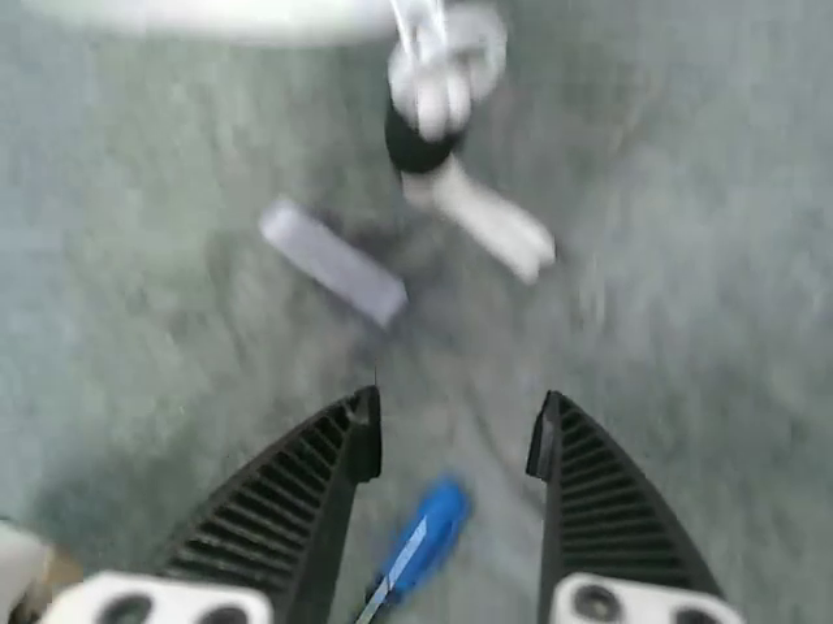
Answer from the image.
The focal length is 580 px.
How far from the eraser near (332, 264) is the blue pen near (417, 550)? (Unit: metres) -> 0.107 m
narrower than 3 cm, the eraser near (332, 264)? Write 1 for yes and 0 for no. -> 1
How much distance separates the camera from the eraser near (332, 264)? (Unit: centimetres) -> 22.0 cm
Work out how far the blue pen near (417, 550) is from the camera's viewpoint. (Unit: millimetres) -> 203 mm
